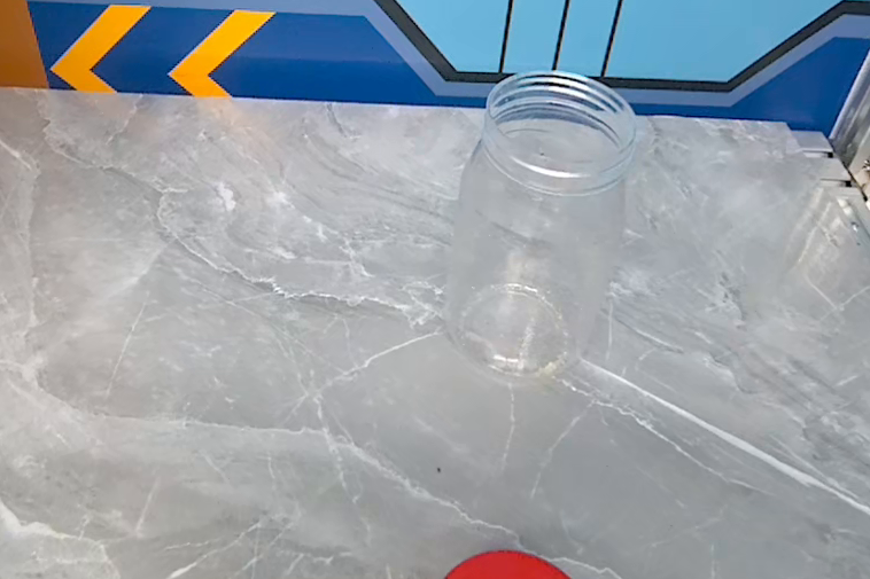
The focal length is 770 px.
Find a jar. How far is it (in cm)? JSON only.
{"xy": [557, 143], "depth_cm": 31.2}
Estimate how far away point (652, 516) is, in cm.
33.4
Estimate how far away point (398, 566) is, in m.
0.313
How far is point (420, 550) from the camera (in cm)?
31.9
